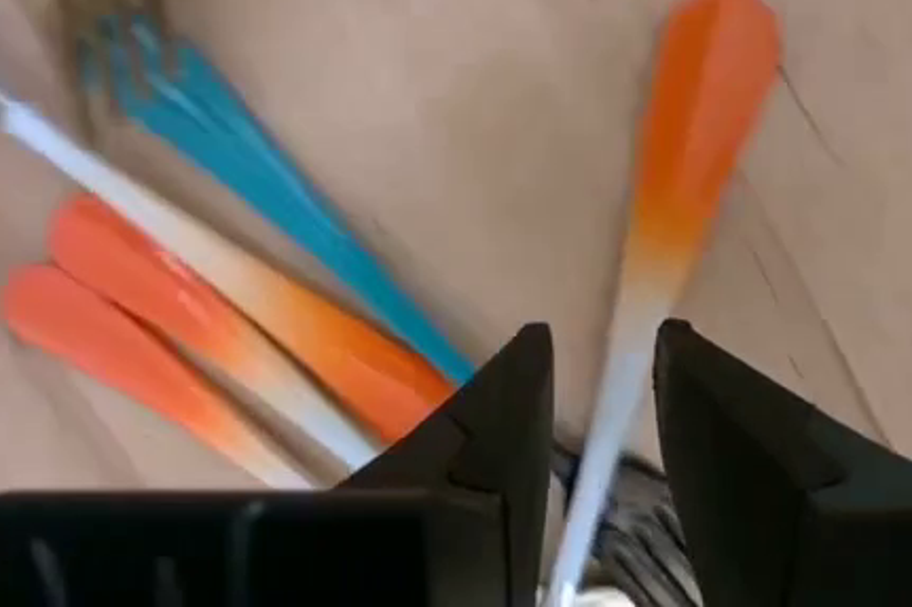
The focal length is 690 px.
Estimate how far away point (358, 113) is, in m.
0.123
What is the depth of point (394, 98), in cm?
12.3
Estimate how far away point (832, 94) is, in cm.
12.0
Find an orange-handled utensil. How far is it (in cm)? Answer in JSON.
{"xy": [64, 320], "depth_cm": 12.9}
